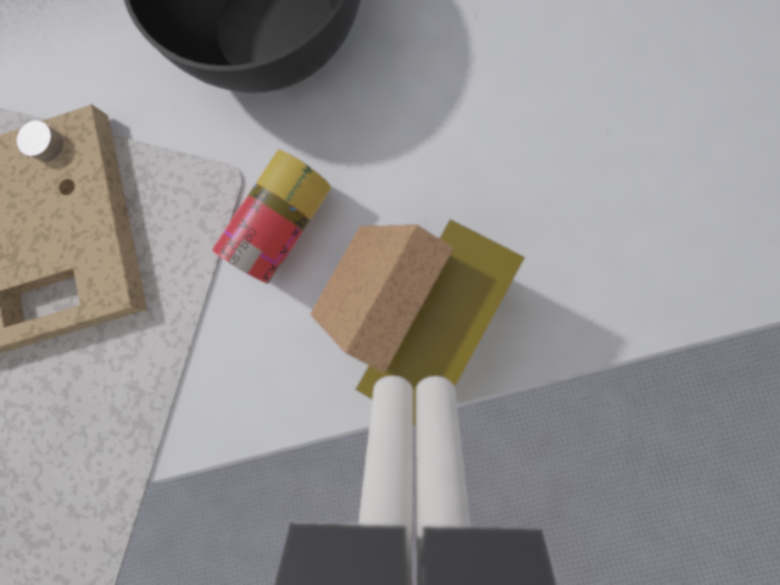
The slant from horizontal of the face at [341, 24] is 82°.
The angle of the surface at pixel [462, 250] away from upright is 90°.
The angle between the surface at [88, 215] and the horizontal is 0°.
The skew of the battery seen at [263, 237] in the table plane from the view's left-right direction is 57°.
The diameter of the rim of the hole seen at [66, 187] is 1 centimeter.
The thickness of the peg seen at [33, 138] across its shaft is 2 centimeters.
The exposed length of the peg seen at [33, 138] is 1 centimeter.
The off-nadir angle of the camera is 9°.
